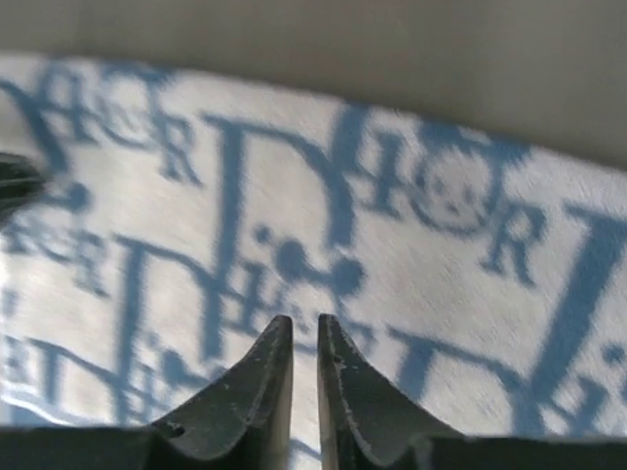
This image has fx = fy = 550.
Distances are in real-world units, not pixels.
Q1. Distance, point column 139, row 38 to point column 292, row 280?
A1. roughly 110 millimetres

Q2. Camera distance of point column 523, row 29?
A2. Roughly 158 millimetres from the viewpoint.

Q3. depth of point column 139, row 38
A3. About 209 millimetres from the camera.

Q4. Along the viewing direction, how far away is point column 292, row 280?
A4. Somewhere near 190 millimetres.

